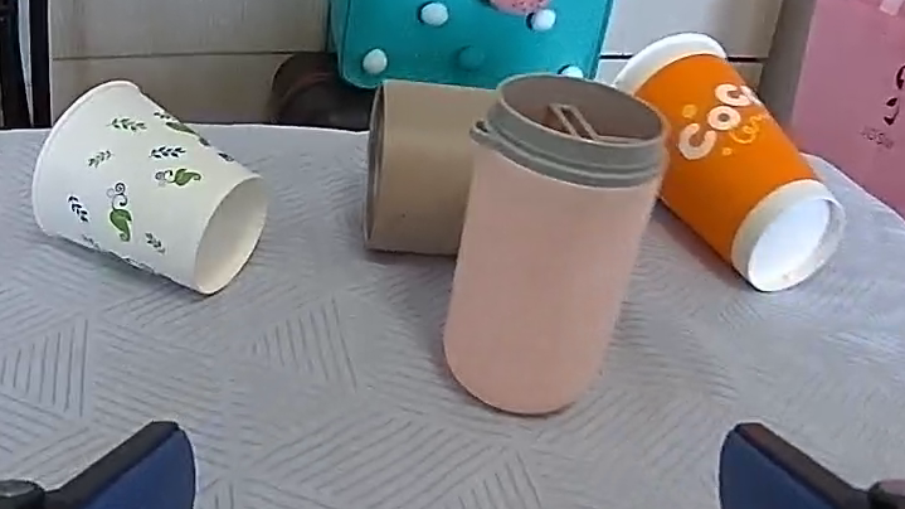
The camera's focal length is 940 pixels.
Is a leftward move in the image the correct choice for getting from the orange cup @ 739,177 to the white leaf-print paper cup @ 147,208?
yes
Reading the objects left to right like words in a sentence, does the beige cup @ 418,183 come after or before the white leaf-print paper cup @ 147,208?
after
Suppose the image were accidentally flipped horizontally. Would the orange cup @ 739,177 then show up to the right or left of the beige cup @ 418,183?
left
